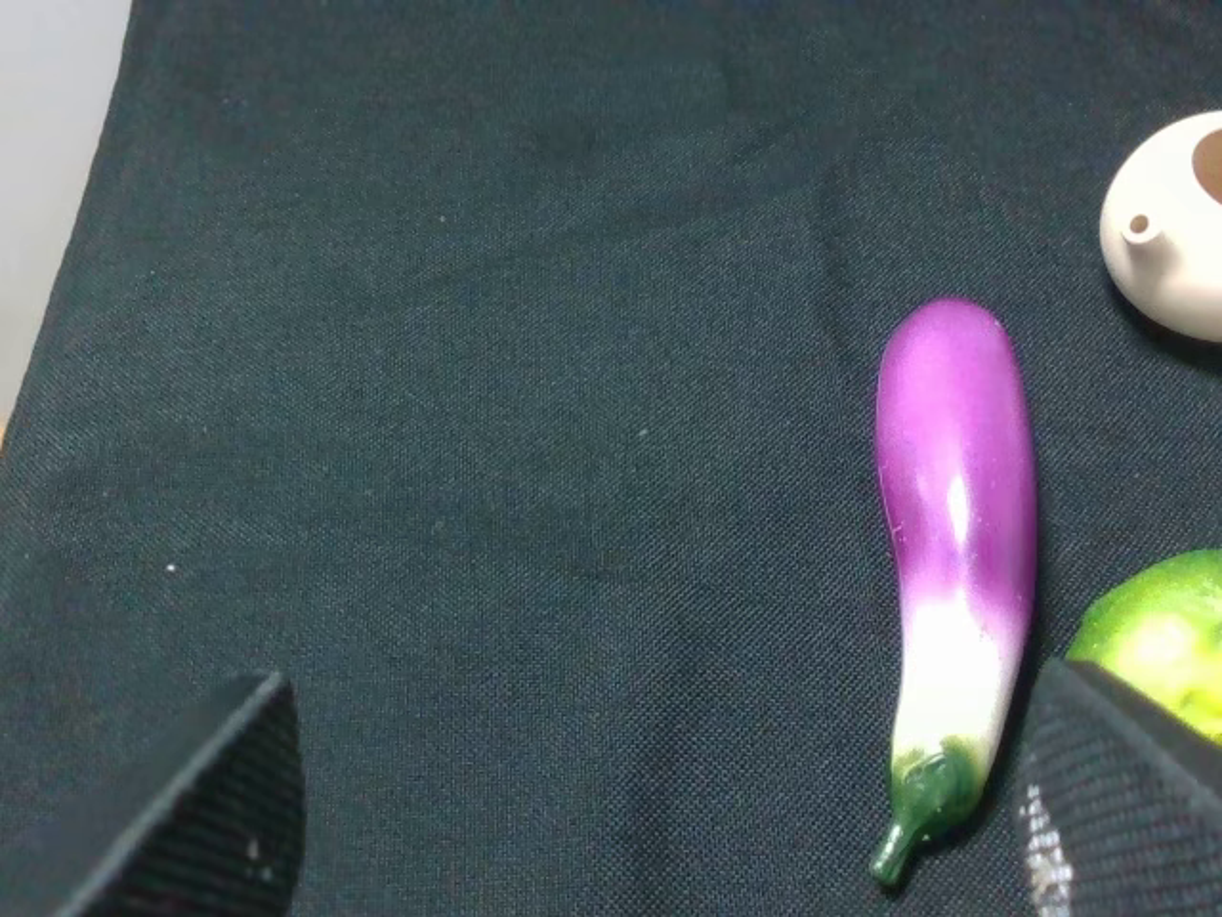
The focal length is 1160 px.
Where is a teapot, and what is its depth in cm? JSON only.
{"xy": [1173, 230], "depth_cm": 40.1}
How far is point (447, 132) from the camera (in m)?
0.506
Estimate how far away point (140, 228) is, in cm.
48.0
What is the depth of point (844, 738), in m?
0.362
